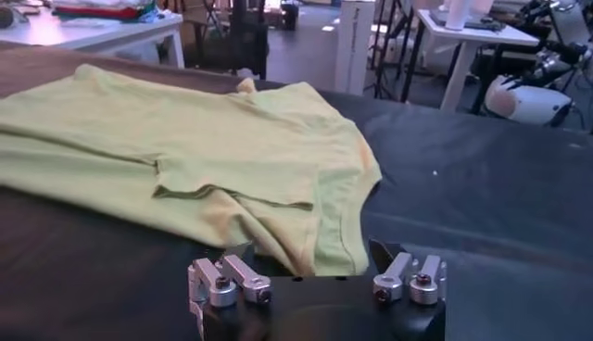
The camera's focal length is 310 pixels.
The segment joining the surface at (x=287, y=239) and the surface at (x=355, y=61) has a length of 101.1 cm.
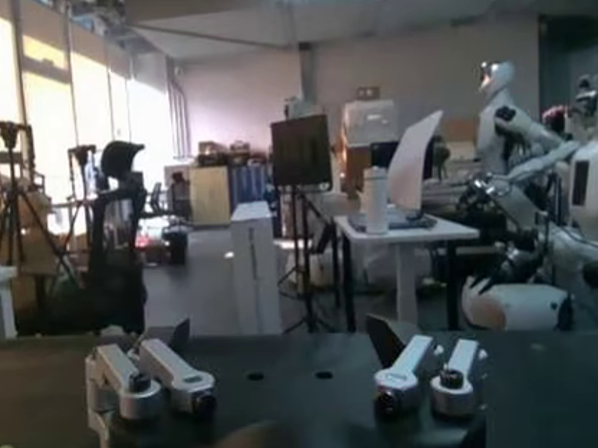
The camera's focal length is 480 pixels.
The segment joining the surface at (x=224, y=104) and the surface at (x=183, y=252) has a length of 364.9 cm.
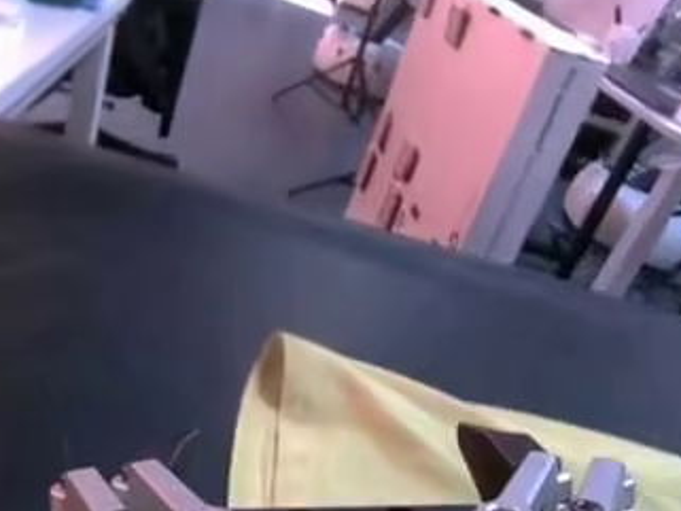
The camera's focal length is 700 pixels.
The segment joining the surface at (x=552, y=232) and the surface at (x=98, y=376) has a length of 273.4 cm.
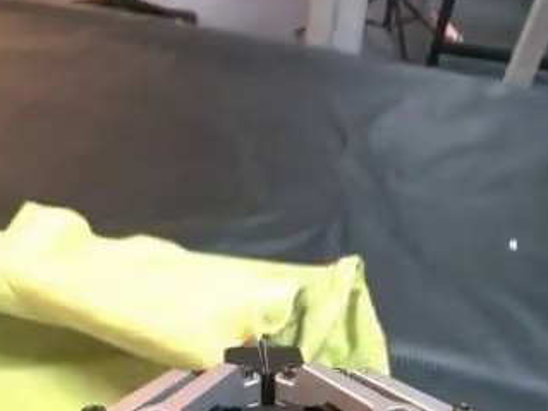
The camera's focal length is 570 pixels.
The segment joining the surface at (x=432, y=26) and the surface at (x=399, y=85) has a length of 198.3 cm.
